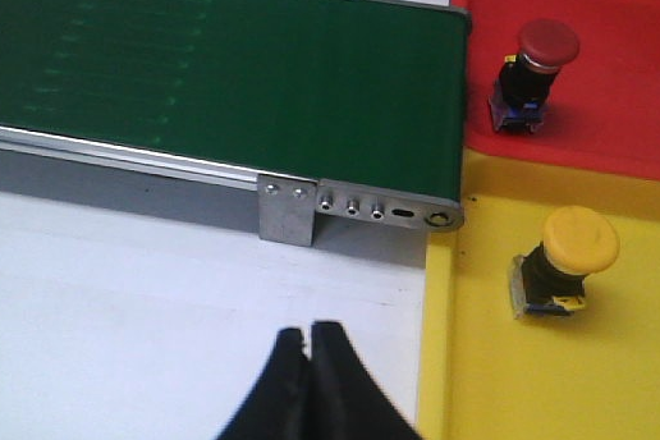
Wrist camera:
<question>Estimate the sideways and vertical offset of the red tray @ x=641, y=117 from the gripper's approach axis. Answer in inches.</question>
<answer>Right: 9.5 in / down: 1.3 in.</answer>
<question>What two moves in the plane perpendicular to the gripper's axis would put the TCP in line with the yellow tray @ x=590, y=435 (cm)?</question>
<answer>Right: 14.8 cm / down: 16.4 cm.</answer>
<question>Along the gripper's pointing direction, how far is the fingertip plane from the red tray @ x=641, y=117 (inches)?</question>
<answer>14.2 in.</answer>
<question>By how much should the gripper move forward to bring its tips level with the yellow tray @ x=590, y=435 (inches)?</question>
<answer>7.0 in.</answer>
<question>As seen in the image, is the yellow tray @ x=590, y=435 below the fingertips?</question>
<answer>Yes.</answer>
